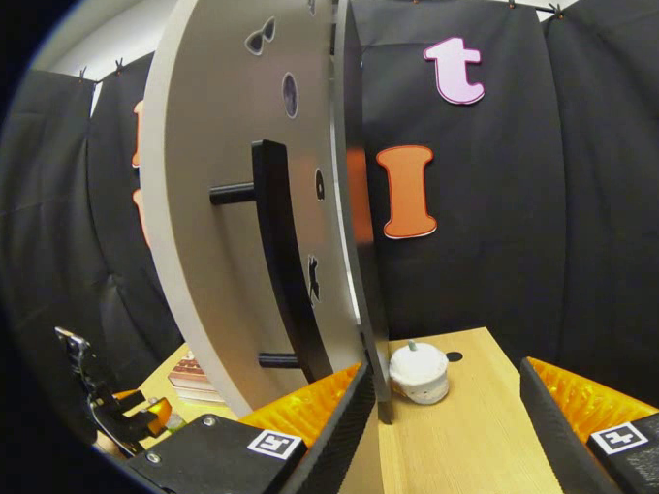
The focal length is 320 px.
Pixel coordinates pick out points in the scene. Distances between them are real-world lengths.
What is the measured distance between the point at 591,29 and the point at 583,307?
1.172m

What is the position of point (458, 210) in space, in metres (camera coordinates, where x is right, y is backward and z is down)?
(0.420, -0.949, -0.135)

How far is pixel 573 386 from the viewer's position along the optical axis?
85 mm

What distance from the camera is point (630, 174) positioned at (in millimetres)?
545

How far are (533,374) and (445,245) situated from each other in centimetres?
92.8

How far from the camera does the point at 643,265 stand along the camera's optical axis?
1.745ft

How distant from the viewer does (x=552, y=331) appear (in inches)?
36.96

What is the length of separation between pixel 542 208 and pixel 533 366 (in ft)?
3.292

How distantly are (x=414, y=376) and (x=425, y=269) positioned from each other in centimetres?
47.5

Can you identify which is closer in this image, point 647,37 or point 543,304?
point 647,37

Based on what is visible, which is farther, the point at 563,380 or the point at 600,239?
the point at 600,239

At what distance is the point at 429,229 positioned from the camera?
98.5cm

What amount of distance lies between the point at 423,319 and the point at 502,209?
0.524 metres

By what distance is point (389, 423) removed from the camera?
0.647m

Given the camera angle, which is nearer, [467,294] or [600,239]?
[600,239]

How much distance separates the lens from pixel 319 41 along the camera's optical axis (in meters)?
0.359

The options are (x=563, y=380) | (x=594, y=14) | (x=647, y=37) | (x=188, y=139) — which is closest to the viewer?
(x=563, y=380)

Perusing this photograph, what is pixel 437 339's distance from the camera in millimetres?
1001

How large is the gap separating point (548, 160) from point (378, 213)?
634 millimetres

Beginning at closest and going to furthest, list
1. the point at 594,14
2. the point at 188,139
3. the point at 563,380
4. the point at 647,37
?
the point at 563,380 < the point at 188,139 < the point at 647,37 < the point at 594,14

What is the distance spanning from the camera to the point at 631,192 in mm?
553

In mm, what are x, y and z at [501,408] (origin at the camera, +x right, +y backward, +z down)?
(356, -561, 447)

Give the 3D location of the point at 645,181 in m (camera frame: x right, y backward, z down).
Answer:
(0.824, -0.490, -0.195)
